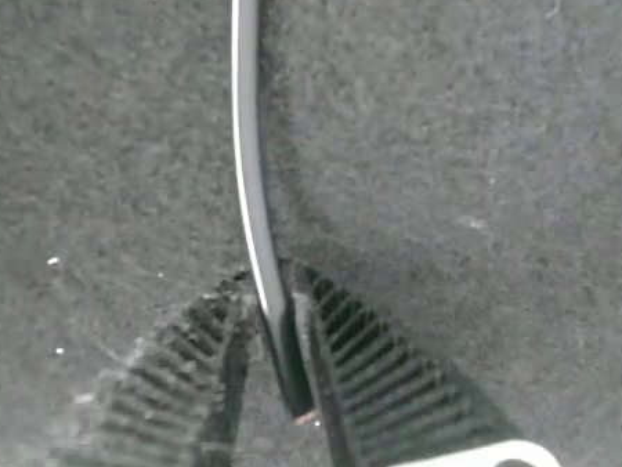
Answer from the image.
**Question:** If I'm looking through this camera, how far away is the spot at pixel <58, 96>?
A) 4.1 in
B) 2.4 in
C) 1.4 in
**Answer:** A

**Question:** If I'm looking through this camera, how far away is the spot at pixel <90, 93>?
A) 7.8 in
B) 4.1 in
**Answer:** B

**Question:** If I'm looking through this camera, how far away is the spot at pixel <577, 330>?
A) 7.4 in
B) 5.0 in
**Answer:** B

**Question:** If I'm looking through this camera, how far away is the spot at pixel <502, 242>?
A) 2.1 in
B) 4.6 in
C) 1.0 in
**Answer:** B

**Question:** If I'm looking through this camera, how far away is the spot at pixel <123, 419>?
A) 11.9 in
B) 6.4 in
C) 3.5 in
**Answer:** C

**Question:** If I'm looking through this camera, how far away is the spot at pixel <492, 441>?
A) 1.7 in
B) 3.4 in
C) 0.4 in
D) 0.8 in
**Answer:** B

